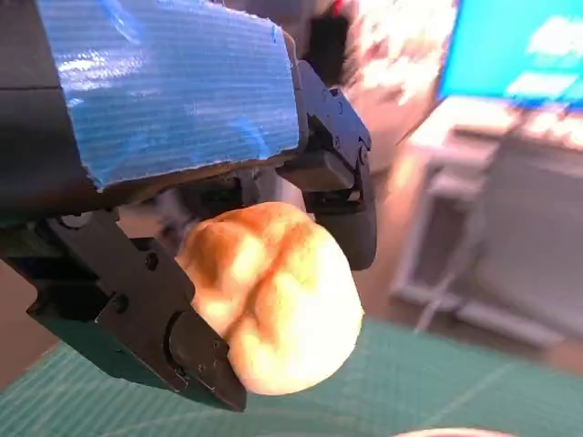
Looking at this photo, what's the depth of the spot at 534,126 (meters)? 1.091
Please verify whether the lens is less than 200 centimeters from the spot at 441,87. Yes.
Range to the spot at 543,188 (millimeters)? 766
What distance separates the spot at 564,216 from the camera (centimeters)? 76.0
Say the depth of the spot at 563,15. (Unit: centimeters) 84.8
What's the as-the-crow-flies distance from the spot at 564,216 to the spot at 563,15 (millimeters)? 494
